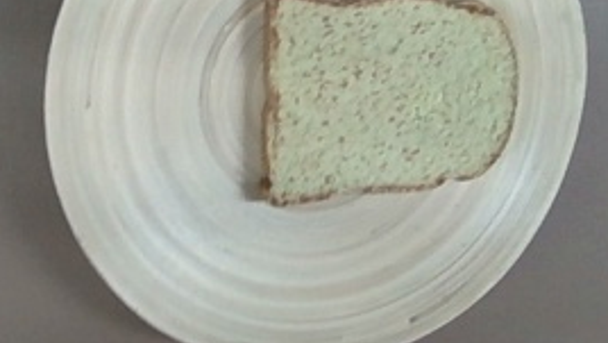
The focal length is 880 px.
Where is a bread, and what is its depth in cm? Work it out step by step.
Pixel: (386, 85)
Endpoints: (265, 97), (515, 101)
Size in the image = √((515 - 265)² + (101 - 97)²) = 250 px
Real size ≈ 14.2 cm
Distance = focal length · real size / size in the image = 880 · 14.2 / 250 = 50.0 cm
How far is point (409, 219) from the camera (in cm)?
51.7
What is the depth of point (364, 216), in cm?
51.8
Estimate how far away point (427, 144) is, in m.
0.50
